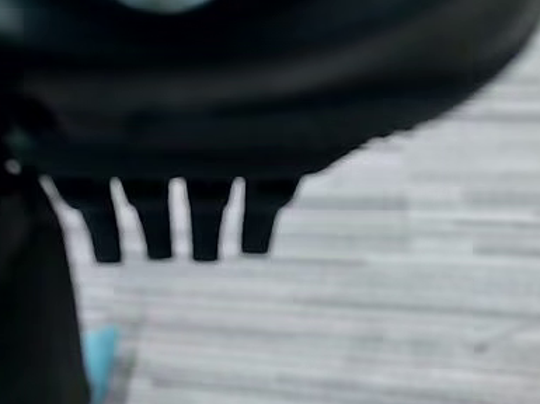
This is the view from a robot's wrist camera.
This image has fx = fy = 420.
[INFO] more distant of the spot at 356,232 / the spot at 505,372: The spot at 356,232.
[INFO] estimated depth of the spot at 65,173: 7.6 centimeters.
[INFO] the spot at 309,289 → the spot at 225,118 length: 62.5 centimeters.
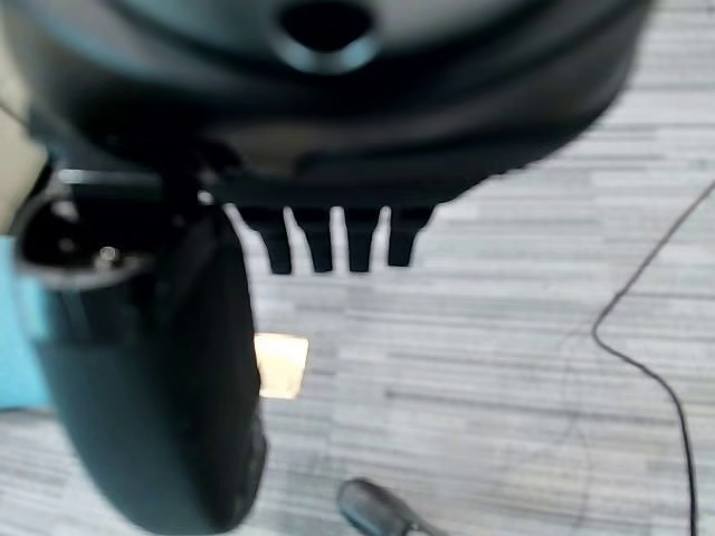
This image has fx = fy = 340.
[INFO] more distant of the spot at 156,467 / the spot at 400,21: The spot at 156,467.
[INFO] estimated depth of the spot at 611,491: 52.4 centimeters.
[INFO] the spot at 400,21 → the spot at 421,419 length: 62.9 centimeters.
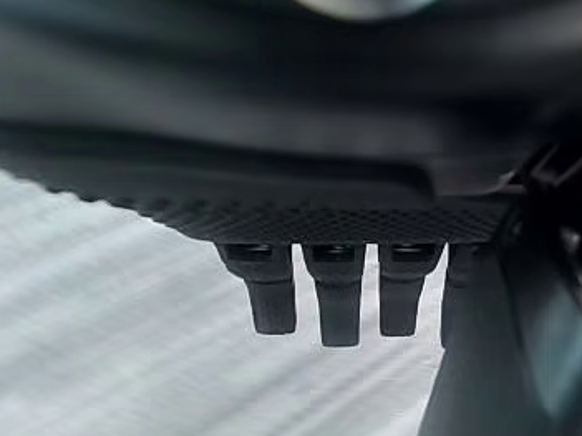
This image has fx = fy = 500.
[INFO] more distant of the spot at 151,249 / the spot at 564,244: The spot at 151,249.
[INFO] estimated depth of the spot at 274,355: 58.1 centimeters.
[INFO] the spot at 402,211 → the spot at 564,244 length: 2.3 centimeters.
